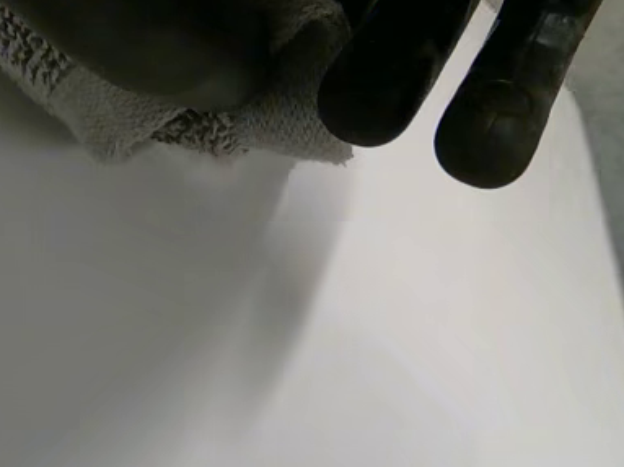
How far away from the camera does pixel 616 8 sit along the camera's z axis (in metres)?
0.623

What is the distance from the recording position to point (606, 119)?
0.688 meters

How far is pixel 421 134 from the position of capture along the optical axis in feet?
1.005

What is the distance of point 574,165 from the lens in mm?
480

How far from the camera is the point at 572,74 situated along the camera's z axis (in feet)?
2.197

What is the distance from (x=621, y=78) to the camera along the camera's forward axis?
661 millimetres
